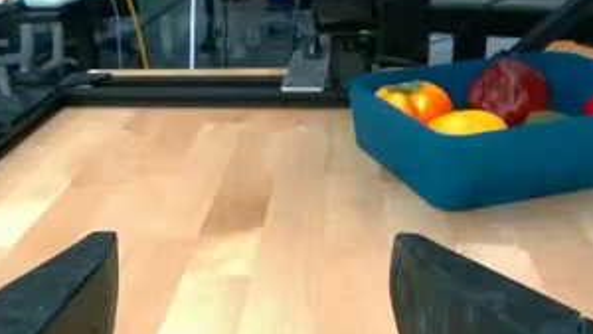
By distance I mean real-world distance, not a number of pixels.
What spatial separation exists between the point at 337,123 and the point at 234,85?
0.632 ft

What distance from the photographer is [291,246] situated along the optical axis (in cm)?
47.4

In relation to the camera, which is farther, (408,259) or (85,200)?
(85,200)

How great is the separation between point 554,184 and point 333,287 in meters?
0.23

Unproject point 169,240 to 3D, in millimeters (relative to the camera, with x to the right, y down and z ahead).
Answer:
(-98, 55, 479)

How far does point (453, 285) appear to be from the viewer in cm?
8.5

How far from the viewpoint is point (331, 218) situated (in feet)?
1.69

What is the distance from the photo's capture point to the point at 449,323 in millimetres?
86

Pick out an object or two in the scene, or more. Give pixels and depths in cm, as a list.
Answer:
- blue basket (530,157): 53.4 cm

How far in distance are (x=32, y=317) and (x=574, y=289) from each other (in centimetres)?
41.2

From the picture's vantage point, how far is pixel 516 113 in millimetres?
611

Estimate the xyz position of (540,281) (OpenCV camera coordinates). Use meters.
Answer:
(0.152, 0.072, 0.434)

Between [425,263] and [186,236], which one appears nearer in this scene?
[425,263]

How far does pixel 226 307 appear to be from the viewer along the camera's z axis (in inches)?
15.92

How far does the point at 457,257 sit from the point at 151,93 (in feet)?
2.44

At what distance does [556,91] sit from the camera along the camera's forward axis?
71.3 centimetres

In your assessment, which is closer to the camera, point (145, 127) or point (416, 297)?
point (416, 297)

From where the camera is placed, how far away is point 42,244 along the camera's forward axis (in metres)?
0.47
